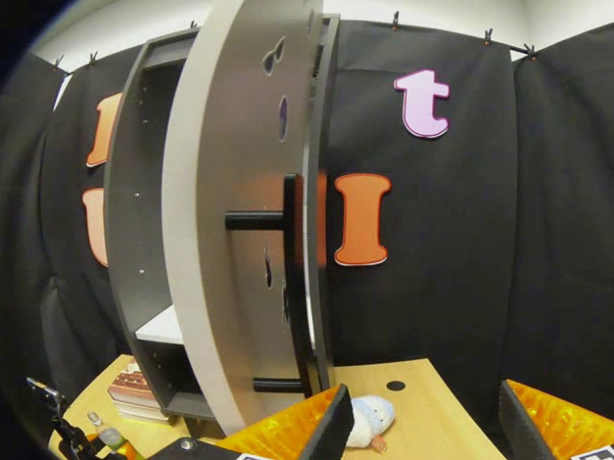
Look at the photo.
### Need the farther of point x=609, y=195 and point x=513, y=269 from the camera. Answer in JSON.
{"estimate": "point x=513, y=269"}

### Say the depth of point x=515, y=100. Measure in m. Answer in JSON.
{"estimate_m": 0.874}

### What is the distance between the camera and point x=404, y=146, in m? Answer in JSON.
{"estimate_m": 0.929}

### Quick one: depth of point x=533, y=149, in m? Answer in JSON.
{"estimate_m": 0.832}

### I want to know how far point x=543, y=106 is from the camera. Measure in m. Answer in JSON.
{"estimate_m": 0.763}

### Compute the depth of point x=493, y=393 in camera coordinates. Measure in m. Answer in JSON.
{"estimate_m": 0.917}

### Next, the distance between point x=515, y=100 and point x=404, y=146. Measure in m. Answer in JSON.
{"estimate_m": 0.496}

